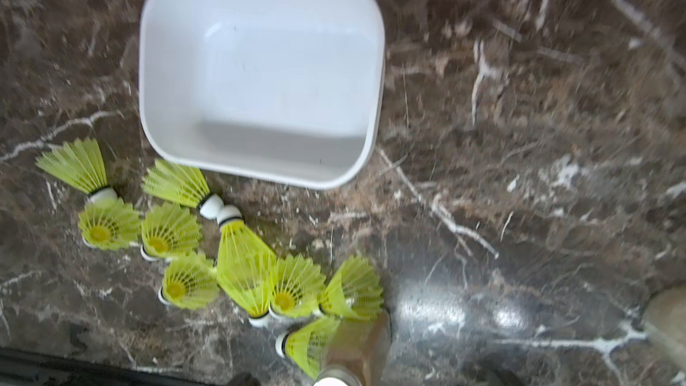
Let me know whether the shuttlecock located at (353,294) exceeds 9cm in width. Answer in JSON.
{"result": false}
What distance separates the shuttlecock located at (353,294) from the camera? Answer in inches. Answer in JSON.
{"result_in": 12.1}
